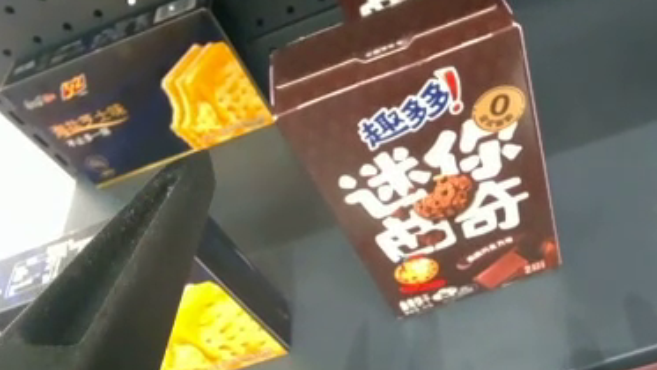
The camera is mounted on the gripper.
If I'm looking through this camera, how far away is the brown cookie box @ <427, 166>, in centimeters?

22.4 cm

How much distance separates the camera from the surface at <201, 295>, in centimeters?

27.3 cm

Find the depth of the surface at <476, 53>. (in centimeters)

19.2 cm

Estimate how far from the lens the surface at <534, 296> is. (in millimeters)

289 mm

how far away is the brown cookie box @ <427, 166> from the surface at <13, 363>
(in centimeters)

16.8 cm

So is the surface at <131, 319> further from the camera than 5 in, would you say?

no

